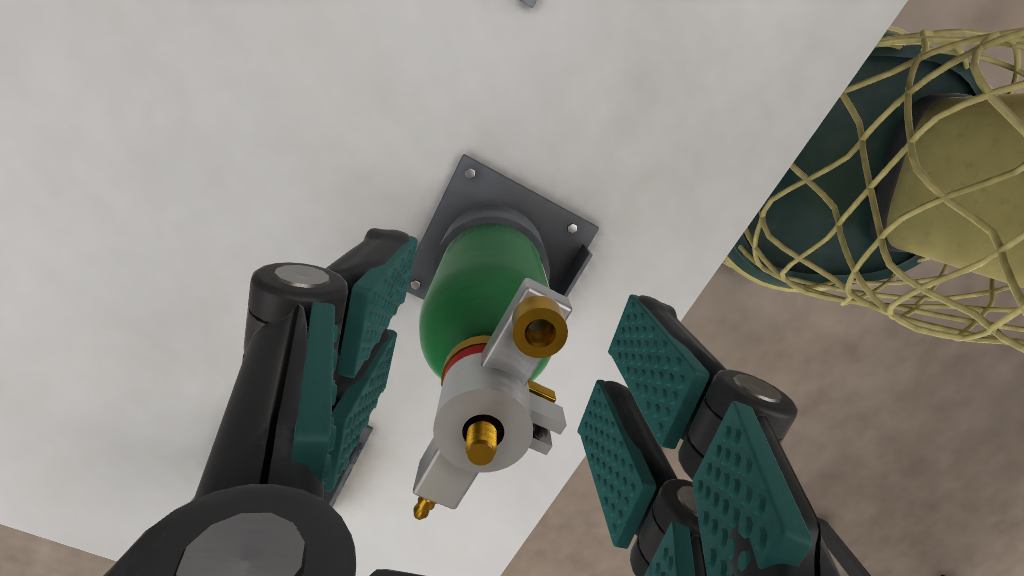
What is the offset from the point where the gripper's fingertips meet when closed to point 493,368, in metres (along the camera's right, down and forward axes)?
(-0.006, 0.012, 0.066)

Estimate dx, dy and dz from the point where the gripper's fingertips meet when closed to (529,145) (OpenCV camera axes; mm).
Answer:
(17, -146, 275)

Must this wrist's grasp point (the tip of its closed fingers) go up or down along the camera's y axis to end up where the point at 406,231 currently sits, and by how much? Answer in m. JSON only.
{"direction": "up", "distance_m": 0.074}

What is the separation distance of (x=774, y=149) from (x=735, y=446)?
412mm

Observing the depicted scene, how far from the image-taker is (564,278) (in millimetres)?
429

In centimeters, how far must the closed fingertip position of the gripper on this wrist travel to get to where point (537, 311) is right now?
4.7

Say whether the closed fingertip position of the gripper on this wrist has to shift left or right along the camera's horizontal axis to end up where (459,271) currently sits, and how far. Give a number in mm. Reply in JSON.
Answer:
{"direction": "left", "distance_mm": 28}

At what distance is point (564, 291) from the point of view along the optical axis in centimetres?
41.0

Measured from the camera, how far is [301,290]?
0.252 feet

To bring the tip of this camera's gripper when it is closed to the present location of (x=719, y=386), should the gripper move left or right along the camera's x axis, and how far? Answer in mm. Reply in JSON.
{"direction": "right", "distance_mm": 43}

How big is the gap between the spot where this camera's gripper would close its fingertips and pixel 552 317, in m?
0.049

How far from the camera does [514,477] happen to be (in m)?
0.523

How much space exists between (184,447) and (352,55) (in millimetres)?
445

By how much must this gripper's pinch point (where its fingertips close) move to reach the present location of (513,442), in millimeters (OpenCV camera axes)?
(3, 41, 59)

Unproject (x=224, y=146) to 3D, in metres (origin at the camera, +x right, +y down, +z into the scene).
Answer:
(-0.248, -0.122, 0.397)

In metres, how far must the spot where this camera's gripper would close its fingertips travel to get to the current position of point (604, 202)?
0.321

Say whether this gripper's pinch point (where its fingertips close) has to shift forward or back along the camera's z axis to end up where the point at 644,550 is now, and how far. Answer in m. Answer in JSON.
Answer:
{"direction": "back", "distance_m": 0.024}

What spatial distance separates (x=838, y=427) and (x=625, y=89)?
1487 mm

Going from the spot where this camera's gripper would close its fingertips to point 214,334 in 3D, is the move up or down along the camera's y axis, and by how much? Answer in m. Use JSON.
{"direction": "down", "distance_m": 0.025}

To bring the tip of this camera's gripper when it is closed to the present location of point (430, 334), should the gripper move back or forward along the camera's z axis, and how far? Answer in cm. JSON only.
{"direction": "forward", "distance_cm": 12.3}
